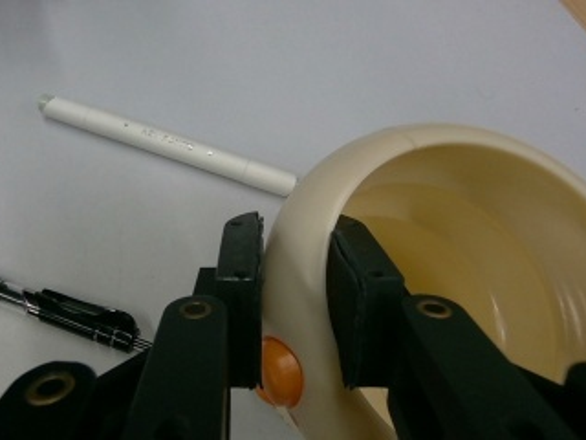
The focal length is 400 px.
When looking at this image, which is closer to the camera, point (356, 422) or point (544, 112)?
point (356, 422)

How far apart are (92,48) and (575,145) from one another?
0.30m

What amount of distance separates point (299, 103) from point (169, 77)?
7.8 cm

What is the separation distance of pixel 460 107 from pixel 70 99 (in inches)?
9.08

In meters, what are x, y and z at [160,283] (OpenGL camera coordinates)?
(-0.063, -0.030, -0.185)

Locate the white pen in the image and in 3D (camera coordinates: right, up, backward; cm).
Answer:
(162, 143), at (-6.8, 3.9, -20.2)

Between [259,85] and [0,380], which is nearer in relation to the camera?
[0,380]

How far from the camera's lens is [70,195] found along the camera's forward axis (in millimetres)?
194

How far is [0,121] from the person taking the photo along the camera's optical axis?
203mm

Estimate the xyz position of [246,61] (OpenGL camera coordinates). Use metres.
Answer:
(-0.029, 0.097, -0.242)

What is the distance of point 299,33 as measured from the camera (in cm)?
25.7

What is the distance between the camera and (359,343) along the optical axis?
0.07 m

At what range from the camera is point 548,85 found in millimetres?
268

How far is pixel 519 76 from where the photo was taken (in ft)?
0.88

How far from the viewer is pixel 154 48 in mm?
237

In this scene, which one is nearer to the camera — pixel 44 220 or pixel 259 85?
pixel 44 220

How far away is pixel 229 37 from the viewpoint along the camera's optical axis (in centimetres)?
24.8

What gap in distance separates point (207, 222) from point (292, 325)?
0.13 metres
